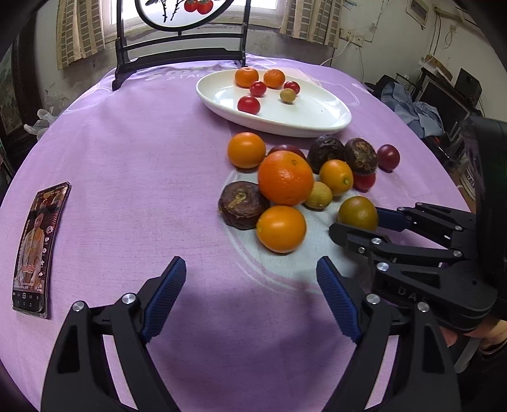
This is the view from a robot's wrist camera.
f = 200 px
Question: In this picture, how far from the camera is the red tomato @ column 249, row 105?
Answer: 23.3 centimeters

Question: In this picture, how far from the camera is the purple cloth?
Answer: 19.9 centimeters

Question: In this picture, how far from the camera is the white plate?
Answer: 29.7 centimeters

Question: In this picture, how far from the camera is the orange @ column 285, row 176?
Answer: 12.9 centimeters

Question: The orange @ column 285, row 176 — how wide is it in reality?
Answer: 4.1 centimeters

Question: Between the white plate @ column 316, row 113 and the purple cloth @ column 139, row 152, what's the distance?
Answer: 28.2 centimeters

